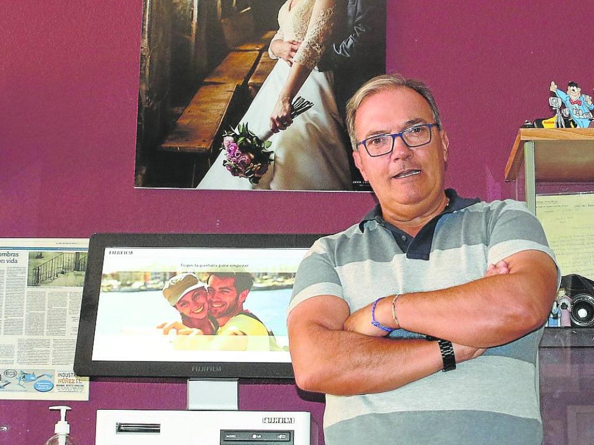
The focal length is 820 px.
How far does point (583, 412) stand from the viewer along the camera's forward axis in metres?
2.00

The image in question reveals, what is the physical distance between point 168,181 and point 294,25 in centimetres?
62

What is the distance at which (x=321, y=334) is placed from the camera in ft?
4.92

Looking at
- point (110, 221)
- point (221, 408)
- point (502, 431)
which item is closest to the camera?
point (502, 431)

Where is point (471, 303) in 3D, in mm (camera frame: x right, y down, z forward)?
(296, 137, 1405)

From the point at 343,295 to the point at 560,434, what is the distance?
753 mm

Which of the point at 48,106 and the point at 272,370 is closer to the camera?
the point at 272,370

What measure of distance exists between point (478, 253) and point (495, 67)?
3.74 feet

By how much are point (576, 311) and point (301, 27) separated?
3.85 ft

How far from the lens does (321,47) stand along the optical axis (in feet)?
8.32

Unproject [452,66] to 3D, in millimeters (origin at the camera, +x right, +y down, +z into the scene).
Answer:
(476, -479, 2538)

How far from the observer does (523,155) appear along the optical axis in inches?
84.0

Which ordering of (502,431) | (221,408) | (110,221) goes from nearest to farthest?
1. (502,431)
2. (221,408)
3. (110,221)

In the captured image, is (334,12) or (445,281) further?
(334,12)

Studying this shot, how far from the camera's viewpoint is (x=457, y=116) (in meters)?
2.51

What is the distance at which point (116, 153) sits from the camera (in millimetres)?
2484

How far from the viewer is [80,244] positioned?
7.92 ft

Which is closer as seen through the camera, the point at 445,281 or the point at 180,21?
the point at 445,281

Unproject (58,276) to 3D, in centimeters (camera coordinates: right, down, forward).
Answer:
(-70, 16, 239)

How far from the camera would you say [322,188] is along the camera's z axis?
245 cm

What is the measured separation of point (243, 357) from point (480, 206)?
2.52 feet

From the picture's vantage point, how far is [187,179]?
2452mm

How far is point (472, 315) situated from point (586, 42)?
146cm
